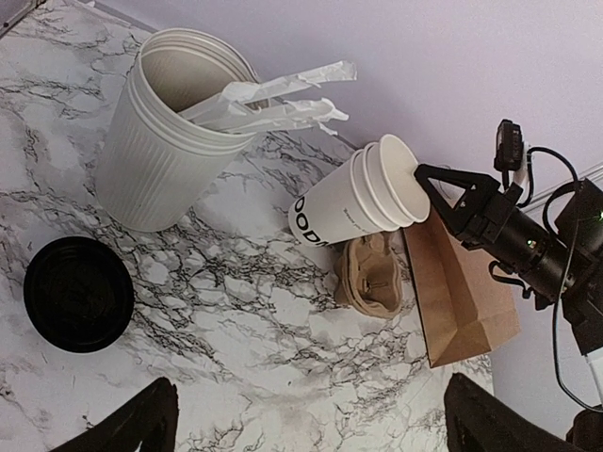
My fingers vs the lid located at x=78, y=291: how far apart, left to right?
Left by 183 millimetres

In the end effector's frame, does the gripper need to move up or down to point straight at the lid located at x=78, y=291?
Down

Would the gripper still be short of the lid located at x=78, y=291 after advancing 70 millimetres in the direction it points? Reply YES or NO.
YES

